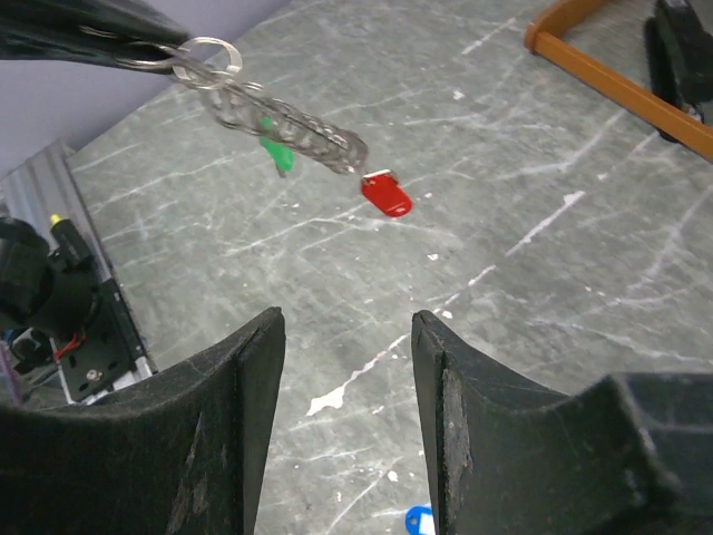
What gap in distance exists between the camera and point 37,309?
40.5cm

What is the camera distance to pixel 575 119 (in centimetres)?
44.8

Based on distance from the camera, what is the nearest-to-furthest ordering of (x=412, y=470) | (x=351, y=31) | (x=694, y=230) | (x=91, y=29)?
(x=91, y=29), (x=412, y=470), (x=694, y=230), (x=351, y=31)

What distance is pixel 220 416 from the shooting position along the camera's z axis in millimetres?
84

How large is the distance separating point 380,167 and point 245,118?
1.030ft

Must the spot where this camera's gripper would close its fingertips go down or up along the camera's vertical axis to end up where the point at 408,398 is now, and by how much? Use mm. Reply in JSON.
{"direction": "down", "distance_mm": 97}

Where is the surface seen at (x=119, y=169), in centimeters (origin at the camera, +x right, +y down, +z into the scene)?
(-32.4, -12.5, 57.5)

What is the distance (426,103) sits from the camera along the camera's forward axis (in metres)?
0.50

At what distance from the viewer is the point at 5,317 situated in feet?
1.22

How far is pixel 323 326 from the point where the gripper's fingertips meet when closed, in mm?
273

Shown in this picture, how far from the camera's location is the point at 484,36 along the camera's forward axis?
20.69 inches

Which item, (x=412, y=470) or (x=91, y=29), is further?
(x=412, y=470)

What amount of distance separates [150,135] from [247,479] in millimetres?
597

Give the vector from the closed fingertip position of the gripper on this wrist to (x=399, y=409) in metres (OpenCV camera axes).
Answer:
(0.032, 0.106, 0.220)

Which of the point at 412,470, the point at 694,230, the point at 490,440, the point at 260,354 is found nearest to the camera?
the point at 490,440

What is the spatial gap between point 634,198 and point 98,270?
57.3cm

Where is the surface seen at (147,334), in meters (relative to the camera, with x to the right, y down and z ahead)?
(-0.228, 0.074, 0.458)

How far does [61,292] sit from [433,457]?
0.45 m

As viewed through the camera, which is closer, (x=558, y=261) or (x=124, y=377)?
(x=558, y=261)

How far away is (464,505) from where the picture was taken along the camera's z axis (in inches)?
3.02

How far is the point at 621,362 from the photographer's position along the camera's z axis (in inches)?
13.62

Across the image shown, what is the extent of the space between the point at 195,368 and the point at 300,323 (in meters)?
0.33

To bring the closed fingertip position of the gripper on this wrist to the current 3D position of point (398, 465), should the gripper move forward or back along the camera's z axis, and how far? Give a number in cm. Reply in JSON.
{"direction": "forward", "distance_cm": 20.2}

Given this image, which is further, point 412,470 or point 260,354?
point 412,470

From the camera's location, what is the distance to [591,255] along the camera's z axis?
387 mm

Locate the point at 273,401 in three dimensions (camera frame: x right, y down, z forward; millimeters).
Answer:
(-27, 41, 131)

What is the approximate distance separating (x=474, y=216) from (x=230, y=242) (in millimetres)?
262
